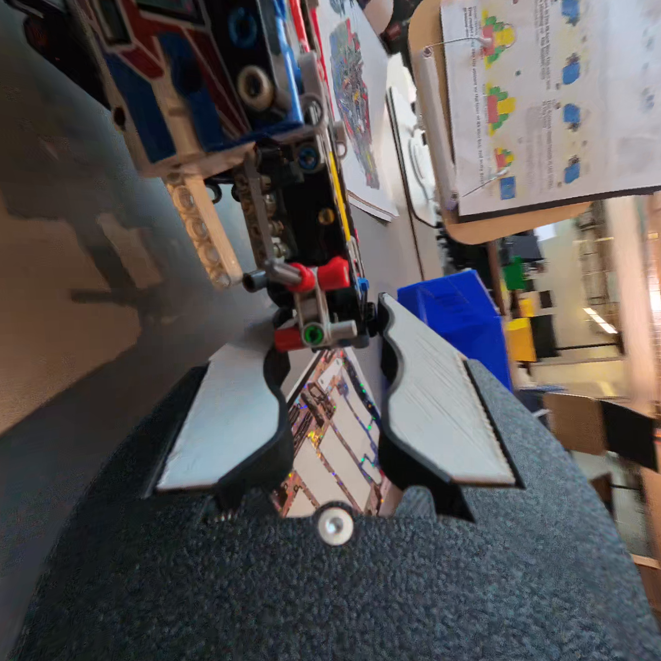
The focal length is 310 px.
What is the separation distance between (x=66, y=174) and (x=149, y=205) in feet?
0.098

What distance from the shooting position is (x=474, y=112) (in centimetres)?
43.6

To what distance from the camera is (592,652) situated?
39 mm

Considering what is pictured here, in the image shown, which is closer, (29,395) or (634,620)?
(634,620)

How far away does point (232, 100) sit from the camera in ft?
0.239

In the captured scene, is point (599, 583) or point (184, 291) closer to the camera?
point (599, 583)

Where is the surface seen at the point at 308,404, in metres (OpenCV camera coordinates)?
(-0.015, 0.052, 0.217)

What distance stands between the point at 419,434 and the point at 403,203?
475 mm

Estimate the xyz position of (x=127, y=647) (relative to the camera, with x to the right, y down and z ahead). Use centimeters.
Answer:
(-2.6, 4.0, 4.0)

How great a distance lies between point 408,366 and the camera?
0.303 feet

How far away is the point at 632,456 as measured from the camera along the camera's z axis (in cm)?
141.4

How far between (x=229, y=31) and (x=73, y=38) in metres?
0.054

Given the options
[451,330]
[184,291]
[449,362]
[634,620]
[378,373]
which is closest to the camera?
[634,620]

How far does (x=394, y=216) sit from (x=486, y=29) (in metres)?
0.290

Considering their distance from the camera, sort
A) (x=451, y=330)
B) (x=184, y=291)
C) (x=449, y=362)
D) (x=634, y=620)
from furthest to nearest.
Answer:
1. (x=451, y=330)
2. (x=184, y=291)
3. (x=449, y=362)
4. (x=634, y=620)

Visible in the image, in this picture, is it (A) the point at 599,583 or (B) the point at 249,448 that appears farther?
(B) the point at 249,448

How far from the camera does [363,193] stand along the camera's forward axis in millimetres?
349

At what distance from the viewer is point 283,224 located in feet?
0.317

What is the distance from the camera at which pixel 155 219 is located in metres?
0.147

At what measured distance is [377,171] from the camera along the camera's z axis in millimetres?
392

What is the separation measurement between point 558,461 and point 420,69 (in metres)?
0.538

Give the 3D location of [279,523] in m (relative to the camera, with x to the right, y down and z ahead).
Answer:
(-0.008, 0.032, 0.052)

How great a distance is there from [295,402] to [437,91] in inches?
18.17
